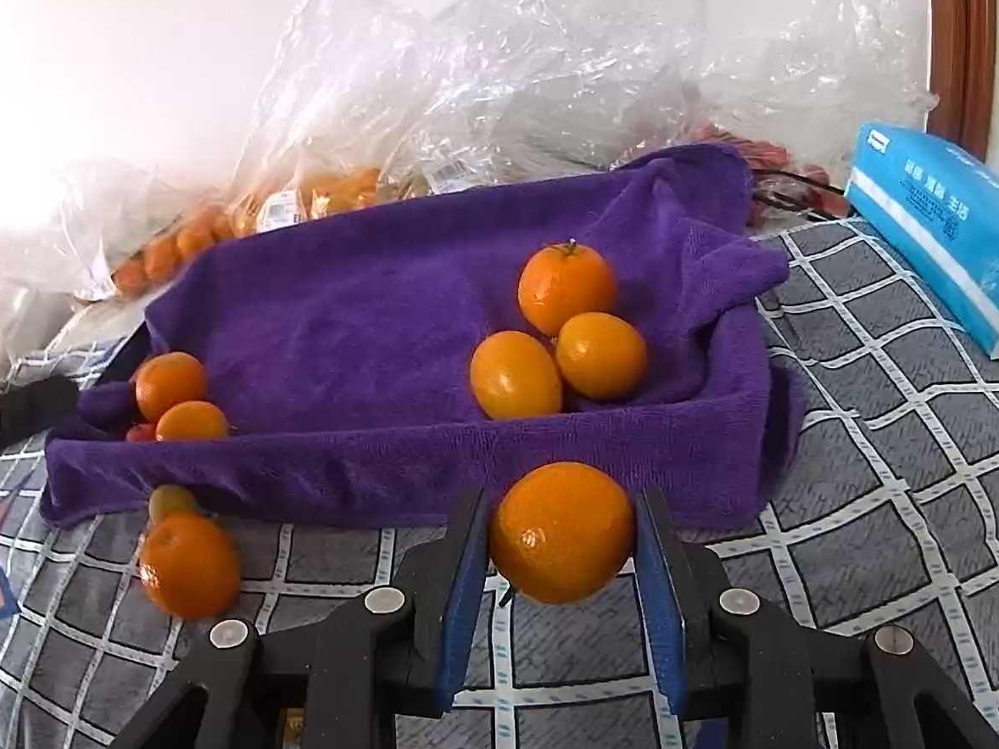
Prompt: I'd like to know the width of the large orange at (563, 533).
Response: 3.2cm

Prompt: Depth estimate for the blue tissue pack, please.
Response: 20.1cm

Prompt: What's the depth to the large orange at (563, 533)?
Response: 10.4cm

